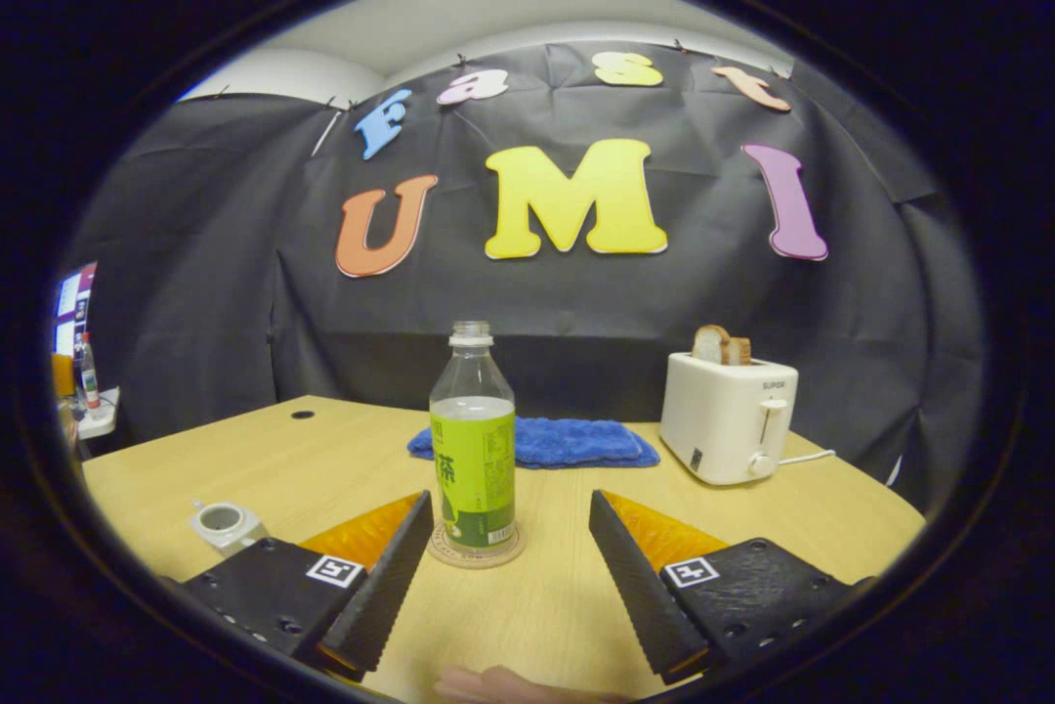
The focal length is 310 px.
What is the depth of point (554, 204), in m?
0.566
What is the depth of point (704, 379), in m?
0.339
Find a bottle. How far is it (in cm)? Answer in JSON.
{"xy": [471, 397], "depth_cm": 21.4}
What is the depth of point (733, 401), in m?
0.284
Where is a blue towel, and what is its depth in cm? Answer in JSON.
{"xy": [563, 443], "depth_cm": 45.2}
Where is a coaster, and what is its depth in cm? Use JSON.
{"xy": [445, 553], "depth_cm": 21.9}
